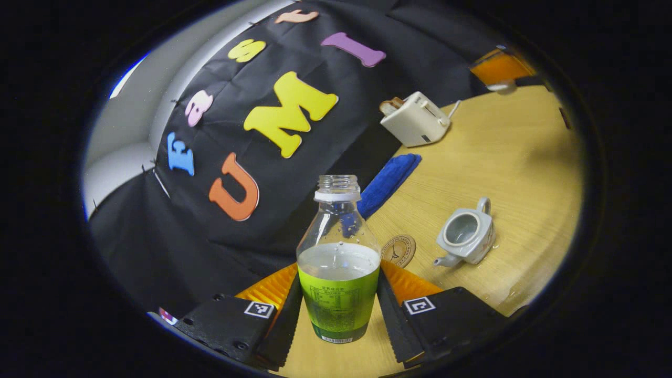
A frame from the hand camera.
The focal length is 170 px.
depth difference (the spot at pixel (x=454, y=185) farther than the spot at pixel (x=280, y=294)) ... 0.155 m
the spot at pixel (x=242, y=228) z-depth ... 0.647 m
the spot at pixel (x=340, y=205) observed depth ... 0.107 m
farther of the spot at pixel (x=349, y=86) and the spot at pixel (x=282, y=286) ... the spot at pixel (x=349, y=86)
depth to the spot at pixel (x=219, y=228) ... 0.649 m
